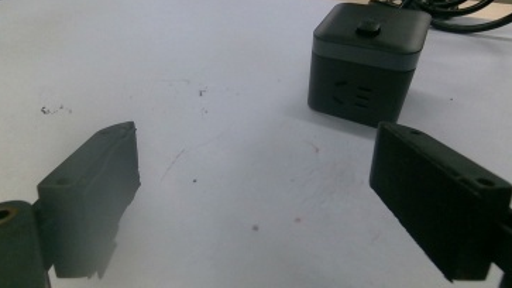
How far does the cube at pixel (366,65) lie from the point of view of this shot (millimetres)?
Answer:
174 millimetres
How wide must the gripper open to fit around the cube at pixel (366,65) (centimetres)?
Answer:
5.7 centimetres
